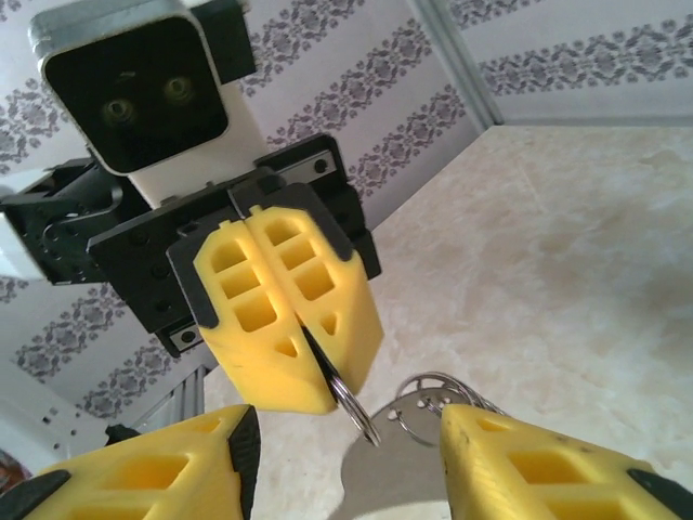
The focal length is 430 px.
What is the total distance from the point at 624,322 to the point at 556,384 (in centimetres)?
7.7

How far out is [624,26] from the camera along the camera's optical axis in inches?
19.46

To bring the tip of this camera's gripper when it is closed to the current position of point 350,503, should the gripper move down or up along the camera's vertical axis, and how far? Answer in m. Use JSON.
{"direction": "down", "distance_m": 0.179}

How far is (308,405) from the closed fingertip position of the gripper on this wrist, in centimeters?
2.4

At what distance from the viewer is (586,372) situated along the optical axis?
339 mm

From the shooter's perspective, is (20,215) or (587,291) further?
(587,291)

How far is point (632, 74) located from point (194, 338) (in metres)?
0.608

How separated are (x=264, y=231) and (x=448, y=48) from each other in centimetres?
75.6

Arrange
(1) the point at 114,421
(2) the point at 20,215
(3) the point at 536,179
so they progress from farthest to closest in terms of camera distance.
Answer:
(1) the point at 114,421 > (3) the point at 536,179 > (2) the point at 20,215

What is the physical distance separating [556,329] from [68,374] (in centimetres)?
76.6

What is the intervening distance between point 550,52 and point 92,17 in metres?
0.660

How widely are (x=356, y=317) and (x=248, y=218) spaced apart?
0.168 ft

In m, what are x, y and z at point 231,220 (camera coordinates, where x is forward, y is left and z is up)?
(0.146, 0.040, 0.015)

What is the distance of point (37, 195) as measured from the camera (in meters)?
0.242

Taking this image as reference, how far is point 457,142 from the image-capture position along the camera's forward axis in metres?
0.837

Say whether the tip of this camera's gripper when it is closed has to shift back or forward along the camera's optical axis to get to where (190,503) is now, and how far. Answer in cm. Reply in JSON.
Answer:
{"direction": "back", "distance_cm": 3.6}

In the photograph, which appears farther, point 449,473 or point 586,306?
point 586,306

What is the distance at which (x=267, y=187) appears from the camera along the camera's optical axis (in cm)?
15.0

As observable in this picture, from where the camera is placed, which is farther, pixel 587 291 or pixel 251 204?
pixel 587 291

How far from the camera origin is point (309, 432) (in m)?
0.486

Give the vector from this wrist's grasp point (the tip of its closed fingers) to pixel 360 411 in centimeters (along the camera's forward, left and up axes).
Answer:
(1.7, -0.3, -0.3)

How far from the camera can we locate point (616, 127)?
54.9 cm

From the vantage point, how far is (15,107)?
0.603 m

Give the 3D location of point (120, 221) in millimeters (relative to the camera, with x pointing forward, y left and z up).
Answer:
(222, 118, 23)

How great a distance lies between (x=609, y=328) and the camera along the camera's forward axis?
0.355 meters

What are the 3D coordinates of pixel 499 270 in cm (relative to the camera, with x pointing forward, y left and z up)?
(49.1, -17.6, -0.7)

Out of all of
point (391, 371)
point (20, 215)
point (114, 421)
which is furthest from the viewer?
point (114, 421)
